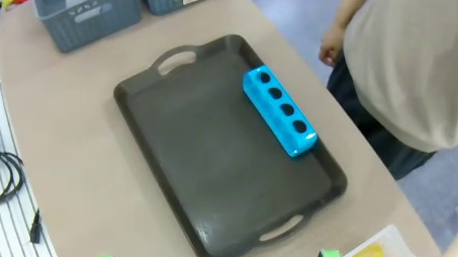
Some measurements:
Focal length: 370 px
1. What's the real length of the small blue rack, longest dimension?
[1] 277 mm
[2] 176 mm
2
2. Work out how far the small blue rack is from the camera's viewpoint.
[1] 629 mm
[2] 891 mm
1
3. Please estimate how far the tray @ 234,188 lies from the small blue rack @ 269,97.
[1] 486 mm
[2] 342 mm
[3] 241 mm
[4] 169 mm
4
